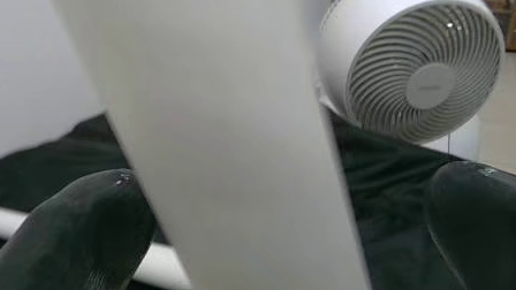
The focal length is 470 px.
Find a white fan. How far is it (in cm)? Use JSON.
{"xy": [412, 59], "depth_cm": 66.3}
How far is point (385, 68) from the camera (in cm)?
67.7
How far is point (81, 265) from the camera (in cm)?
6.8
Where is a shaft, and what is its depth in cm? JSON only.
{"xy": [224, 162], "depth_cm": 7.4}
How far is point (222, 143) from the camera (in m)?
0.07
